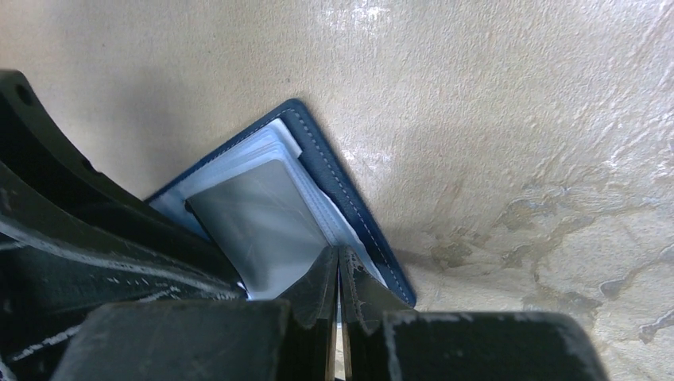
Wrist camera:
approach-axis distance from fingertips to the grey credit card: 2.3 cm.
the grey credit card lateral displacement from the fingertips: Left: 4.1 cm.
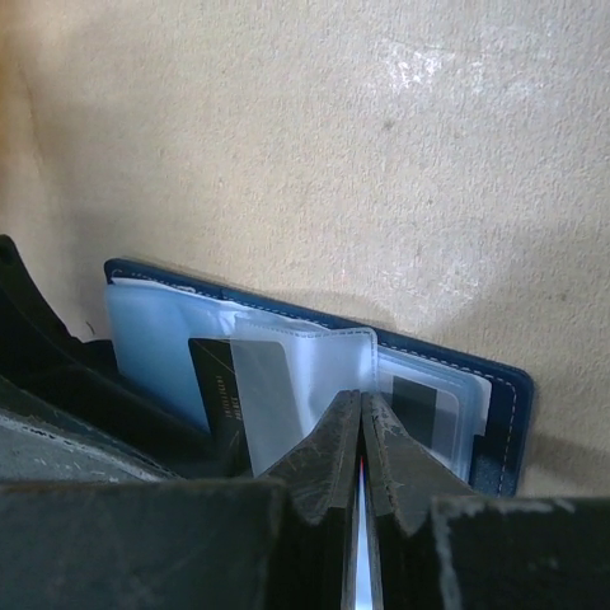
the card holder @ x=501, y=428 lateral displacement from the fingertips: Right: 3.4 cm.
